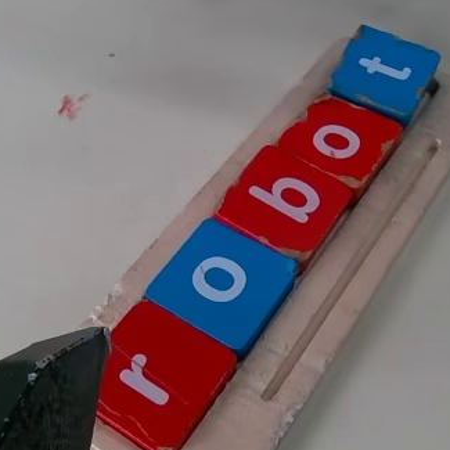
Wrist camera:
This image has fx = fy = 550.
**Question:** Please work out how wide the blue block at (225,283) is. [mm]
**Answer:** 32 mm

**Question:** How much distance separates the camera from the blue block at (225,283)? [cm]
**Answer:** 15.1 cm

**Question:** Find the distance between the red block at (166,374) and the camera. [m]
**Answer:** 0.138 m

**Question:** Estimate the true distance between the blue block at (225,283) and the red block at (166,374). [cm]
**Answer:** 3.0 cm

